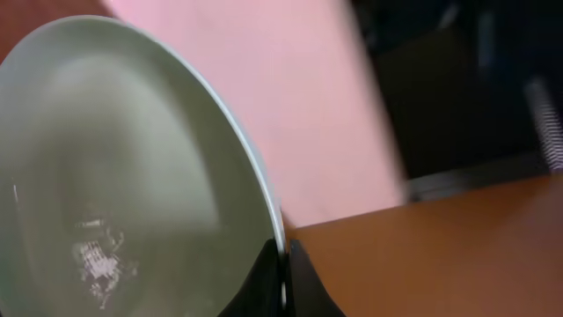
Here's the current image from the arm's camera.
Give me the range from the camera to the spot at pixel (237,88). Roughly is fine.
About 59 cm

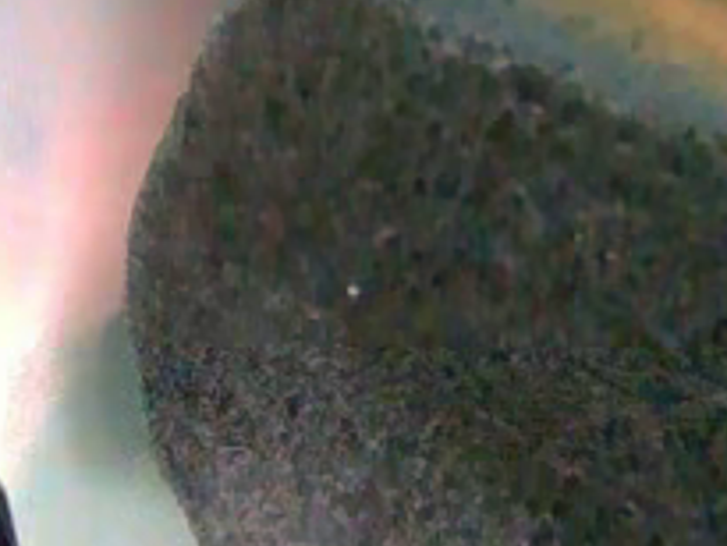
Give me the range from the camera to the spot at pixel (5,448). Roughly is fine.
About 12 cm

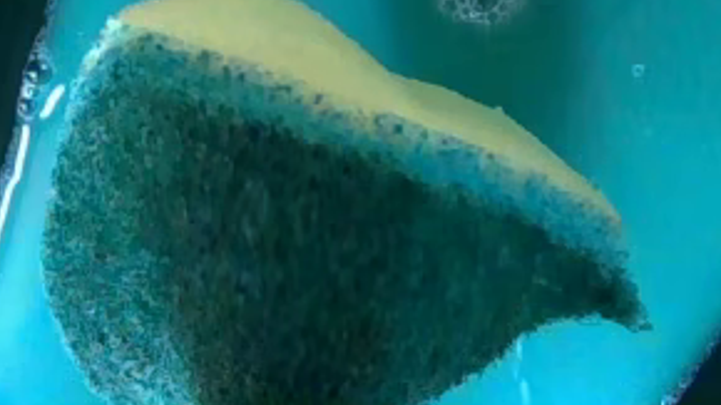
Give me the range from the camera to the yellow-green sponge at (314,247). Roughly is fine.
About 8 cm

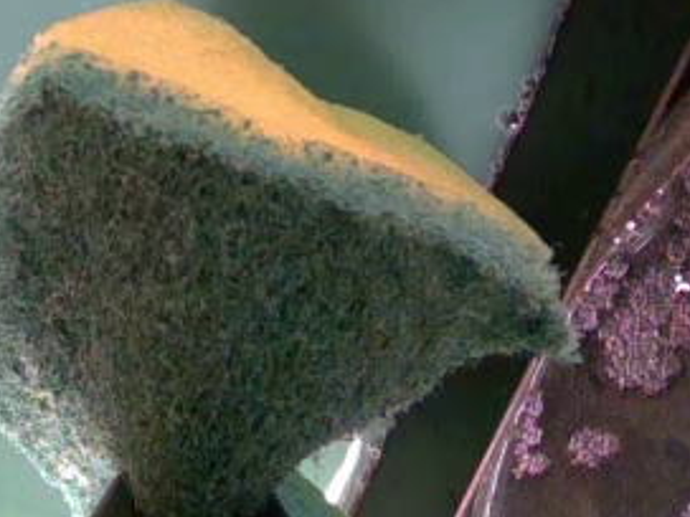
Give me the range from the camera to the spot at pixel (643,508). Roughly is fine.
About 19 cm

